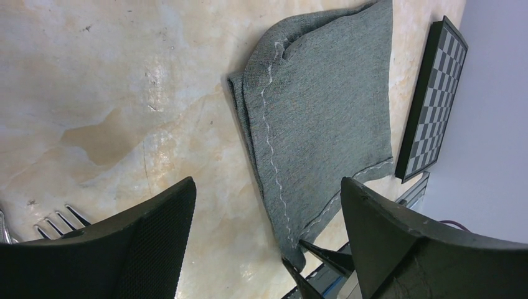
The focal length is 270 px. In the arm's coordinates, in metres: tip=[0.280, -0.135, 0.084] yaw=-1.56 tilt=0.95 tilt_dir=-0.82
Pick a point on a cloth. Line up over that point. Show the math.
Cloth: pixel (311, 86)
Spot straight below the gripper: (198, 156)
Offset right in the image ≈ 0.122 m
Offset up in the image ≈ 0.045 m
Image right, in the arm's axes = (cos(yaw), sin(yaw)) = (cos(-1.56), sin(-1.56)) = (0.011, -1.000)
Image up, in the arm's axes = (-sin(yaw), cos(yaw)) = (1.000, 0.011)
Move = offset right × image right + offset up × image up = 0.122 × (0.011, -1.000) + 0.045 × (1.000, 0.011) = (0.046, -0.122) m
Goal = tip + move = (0.280, -0.135) + (0.046, -0.122) = (0.326, -0.257) m
Length of the move = √(0.046² + (-0.122)²) = 0.130 m
Already lined up (within 0.02 m)? 0.130 ≥ 0.02, so no
